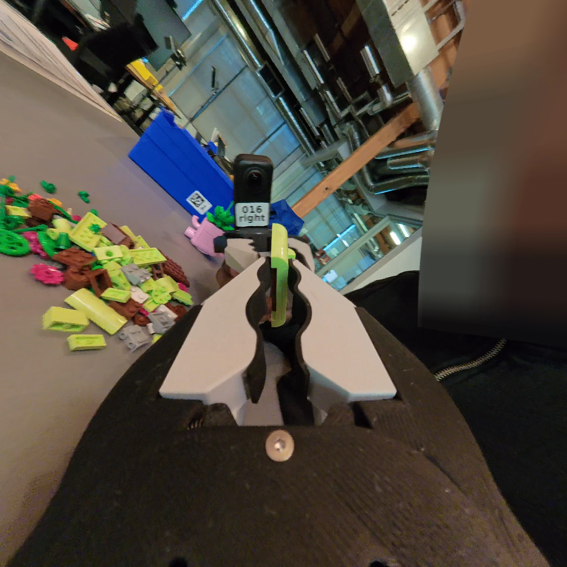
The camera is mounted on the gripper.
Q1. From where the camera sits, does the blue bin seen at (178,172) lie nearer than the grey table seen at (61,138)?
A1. no

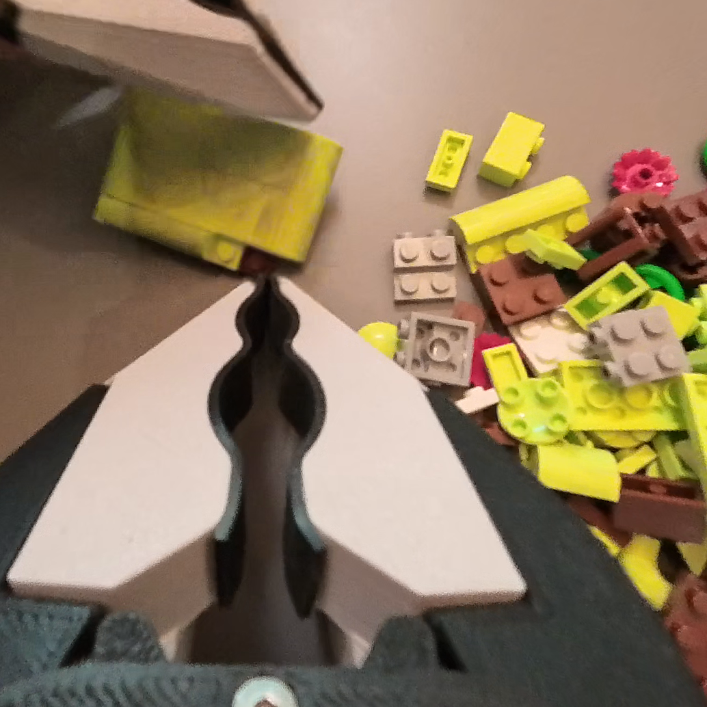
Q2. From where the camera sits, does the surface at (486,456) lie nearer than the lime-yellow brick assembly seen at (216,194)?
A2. yes

